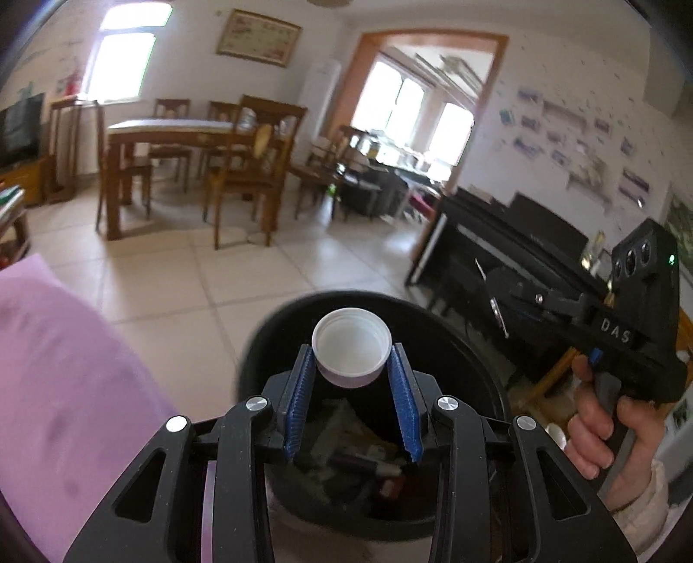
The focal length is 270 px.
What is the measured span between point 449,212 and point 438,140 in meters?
3.244

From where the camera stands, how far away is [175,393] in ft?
2.480

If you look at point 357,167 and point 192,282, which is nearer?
point 192,282

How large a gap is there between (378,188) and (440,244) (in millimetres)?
1183

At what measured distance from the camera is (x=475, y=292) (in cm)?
133.3

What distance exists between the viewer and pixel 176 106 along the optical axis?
185.1 cm

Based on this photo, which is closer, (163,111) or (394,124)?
(163,111)

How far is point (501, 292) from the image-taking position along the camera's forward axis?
144 millimetres

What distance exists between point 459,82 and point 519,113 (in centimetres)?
223.6

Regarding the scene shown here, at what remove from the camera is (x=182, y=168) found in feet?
7.480

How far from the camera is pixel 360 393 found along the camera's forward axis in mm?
380

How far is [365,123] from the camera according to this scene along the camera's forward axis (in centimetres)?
331.7

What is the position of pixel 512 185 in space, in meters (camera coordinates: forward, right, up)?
(1.578, 1.191, 0.766)

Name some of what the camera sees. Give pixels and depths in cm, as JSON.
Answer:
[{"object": "white cap", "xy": [352, 347], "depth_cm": 11.8}, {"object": "black bin", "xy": [459, 338], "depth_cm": 29.1}]

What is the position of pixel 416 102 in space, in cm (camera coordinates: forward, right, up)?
(353.7, 113.1, 310.2)

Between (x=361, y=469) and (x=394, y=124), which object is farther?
(x=394, y=124)

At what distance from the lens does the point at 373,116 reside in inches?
130.49

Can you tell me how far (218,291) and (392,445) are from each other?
117.5 centimetres
